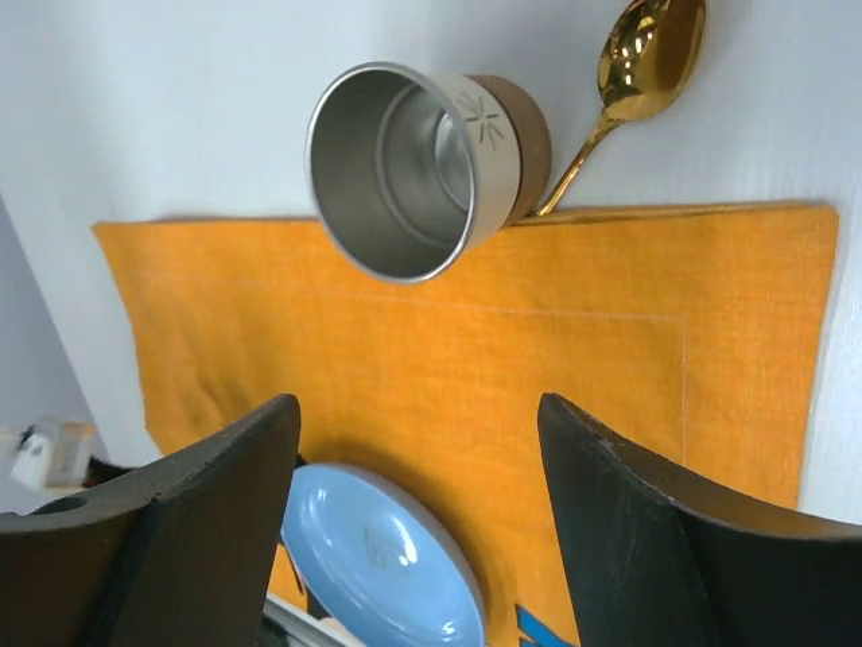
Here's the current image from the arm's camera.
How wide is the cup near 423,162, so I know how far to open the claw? about 10.0 cm
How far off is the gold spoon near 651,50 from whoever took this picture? about 17.8 cm
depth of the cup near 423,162 about 24.7 cm
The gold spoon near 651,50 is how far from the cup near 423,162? about 10.6 cm
